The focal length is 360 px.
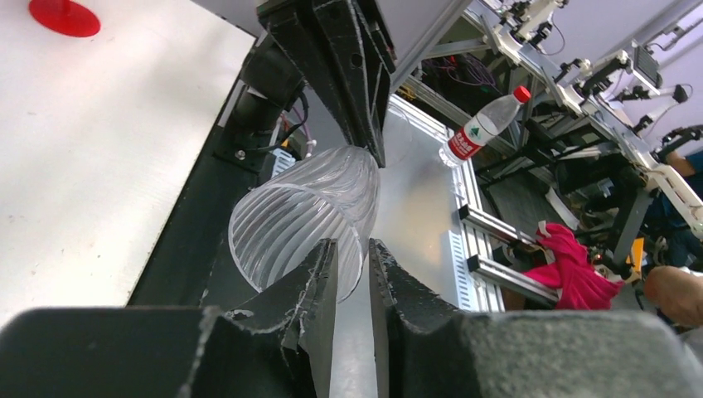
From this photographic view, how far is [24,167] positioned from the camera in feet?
1.174

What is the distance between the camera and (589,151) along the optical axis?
88.40 inches

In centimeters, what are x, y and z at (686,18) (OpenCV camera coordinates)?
(183.9, -102.5, 198.6)

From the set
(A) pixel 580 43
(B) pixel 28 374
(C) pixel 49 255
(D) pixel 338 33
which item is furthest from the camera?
(A) pixel 580 43

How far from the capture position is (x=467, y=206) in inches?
29.46

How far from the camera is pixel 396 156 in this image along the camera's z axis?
0.750m

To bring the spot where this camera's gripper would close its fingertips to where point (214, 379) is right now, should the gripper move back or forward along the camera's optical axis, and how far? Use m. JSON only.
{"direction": "back", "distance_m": 0.118}

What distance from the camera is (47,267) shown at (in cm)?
32.5

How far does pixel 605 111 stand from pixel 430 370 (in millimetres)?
2879

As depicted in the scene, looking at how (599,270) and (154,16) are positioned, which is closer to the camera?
(154,16)

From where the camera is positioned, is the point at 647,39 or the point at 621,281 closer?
the point at 621,281

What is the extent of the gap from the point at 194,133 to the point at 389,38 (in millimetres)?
333

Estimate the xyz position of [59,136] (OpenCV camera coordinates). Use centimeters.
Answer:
(-33.0, -7.3, 39.4)

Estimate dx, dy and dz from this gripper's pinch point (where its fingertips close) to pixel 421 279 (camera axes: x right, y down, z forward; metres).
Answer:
(0.109, 0.109, 0.445)

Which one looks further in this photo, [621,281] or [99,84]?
[621,281]

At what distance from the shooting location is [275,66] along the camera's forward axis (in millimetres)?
457

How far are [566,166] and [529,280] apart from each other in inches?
88.67

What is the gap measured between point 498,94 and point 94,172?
2.483m

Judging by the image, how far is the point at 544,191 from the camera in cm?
291.7

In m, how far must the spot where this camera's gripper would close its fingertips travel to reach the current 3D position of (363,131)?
0.134

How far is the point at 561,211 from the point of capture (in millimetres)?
2886

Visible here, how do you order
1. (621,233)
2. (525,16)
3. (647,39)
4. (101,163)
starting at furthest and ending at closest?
1. (647,39)
2. (525,16)
3. (621,233)
4. (101,163)

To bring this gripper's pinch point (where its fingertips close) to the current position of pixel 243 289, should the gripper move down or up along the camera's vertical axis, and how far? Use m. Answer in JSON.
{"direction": "down", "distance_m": 0.083}

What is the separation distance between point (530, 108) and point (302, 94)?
2047 millimetres

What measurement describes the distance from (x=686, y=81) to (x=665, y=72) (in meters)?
0.176

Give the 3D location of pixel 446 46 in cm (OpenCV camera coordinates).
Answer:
(54.8, -94.7, 217.8)

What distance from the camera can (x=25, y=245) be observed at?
0.325 meters
